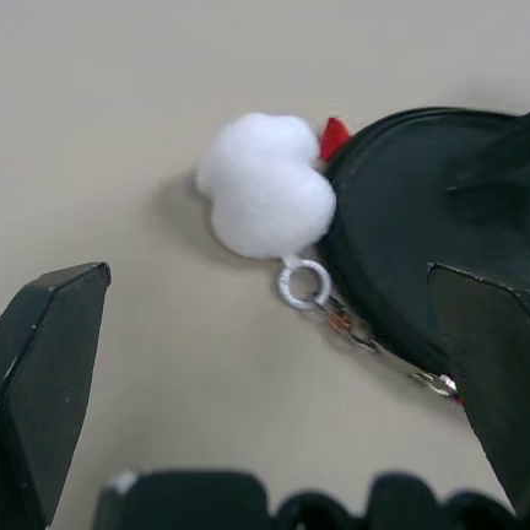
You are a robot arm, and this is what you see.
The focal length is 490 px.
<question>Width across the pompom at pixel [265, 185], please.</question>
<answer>4.7 cm wide.</answer>
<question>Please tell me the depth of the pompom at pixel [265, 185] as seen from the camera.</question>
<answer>19.1 cm, roughly.</answer>
